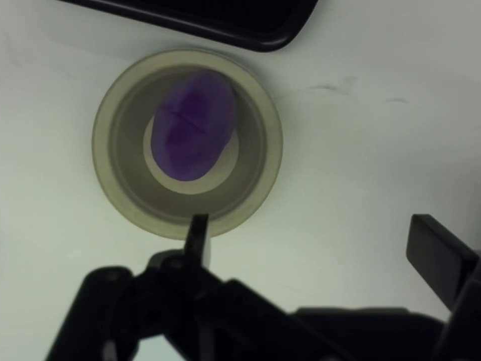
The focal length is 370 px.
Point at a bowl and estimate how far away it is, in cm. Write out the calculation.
Location: (271, 150)
Endpoints: (92, 151), (282, 136)
Size in pixels = √((282 - 92)² + (151 - 136)²) = 191 px
True size ≈ 15.7 cm
Distance from the camera = focal length × true size / size in pixels = 370 × 15.7 / 191 = 30.4 cm
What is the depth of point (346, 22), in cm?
34.1
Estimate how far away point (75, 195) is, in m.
0.340
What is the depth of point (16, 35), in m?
0.327
